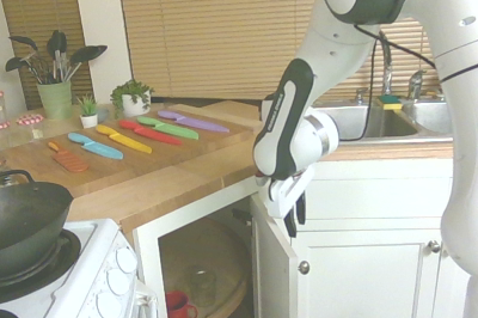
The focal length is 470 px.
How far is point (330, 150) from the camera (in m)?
0.931
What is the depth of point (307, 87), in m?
0.766
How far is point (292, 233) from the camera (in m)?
1.114
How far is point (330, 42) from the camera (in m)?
0.730
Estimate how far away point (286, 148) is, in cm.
85.2
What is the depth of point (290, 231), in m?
1.111
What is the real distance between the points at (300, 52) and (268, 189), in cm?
32.1
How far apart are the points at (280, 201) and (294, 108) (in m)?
0.276
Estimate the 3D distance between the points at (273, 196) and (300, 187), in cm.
11.3
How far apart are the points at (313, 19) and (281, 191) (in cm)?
38.6
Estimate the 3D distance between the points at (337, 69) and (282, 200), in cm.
35.4
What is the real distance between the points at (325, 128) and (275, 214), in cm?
22.5
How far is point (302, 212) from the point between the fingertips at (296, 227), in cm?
4.0
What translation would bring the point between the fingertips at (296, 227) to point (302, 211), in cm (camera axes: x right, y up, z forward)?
1.4, 4.1, -0.1
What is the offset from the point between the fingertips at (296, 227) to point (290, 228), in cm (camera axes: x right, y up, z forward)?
-2.2, 0.2, -4.2
